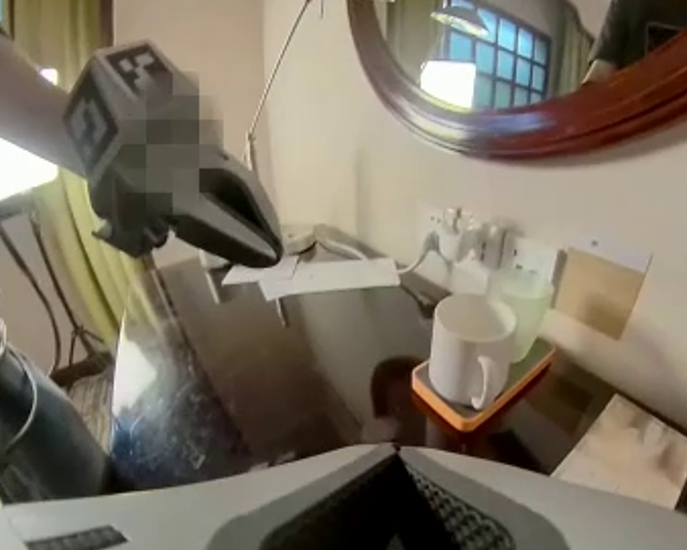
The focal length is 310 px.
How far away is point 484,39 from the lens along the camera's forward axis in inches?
13.52

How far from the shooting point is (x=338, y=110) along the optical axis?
75.9cm

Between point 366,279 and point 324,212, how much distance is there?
1.467ft

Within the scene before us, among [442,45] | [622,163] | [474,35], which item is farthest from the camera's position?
[442,45]

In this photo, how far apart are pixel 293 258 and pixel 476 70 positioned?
529mm

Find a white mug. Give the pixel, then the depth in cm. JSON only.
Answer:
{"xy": [466, 352], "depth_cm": 25.6}

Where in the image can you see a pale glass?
(527, 307)

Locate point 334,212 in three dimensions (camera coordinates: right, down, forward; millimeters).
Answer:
(-30, -189, 919)

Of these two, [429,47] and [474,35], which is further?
[429,47]

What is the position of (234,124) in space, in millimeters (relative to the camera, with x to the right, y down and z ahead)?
(-477, -639, 1246)

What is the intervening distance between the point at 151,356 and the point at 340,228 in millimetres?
604

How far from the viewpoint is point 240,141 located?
1.288 meters

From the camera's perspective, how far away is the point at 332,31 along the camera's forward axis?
69.5 centimetres

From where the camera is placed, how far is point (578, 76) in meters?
0.244

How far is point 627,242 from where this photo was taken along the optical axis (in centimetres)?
25.4

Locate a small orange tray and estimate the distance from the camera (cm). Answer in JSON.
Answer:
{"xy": [501, 394], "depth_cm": 28.9}

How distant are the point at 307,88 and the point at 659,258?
3.217ft

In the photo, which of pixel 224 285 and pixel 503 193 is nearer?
pixel 503 193

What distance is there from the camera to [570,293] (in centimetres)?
33.2

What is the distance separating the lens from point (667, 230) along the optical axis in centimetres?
20.9
